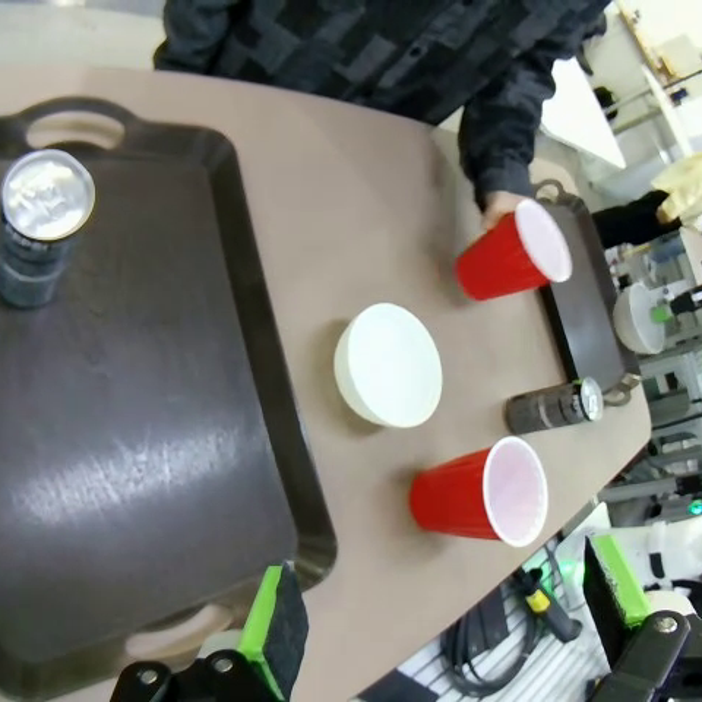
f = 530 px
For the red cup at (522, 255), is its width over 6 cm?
Yep.
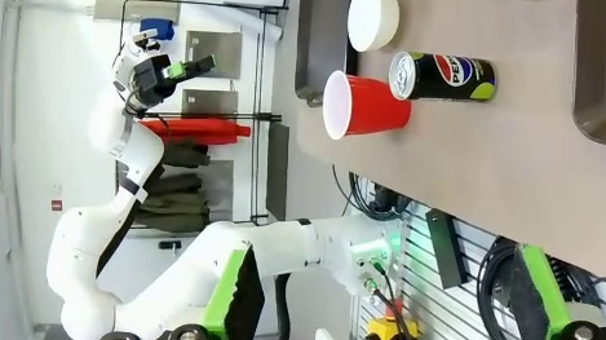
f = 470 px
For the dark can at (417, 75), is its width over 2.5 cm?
Yep.
